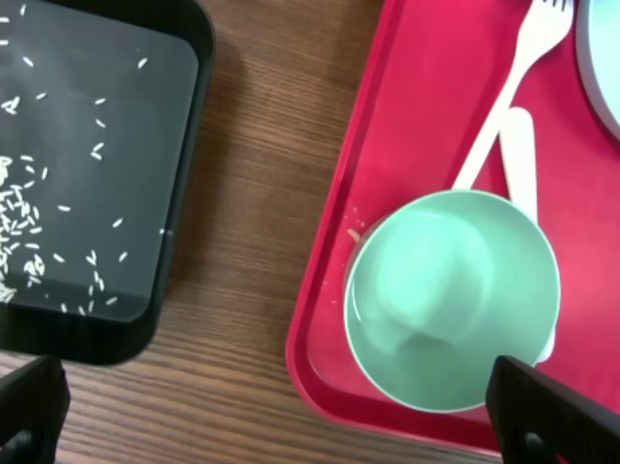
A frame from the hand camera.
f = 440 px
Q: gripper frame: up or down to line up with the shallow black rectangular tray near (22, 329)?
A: Down.
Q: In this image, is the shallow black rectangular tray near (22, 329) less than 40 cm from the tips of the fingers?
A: Yep.
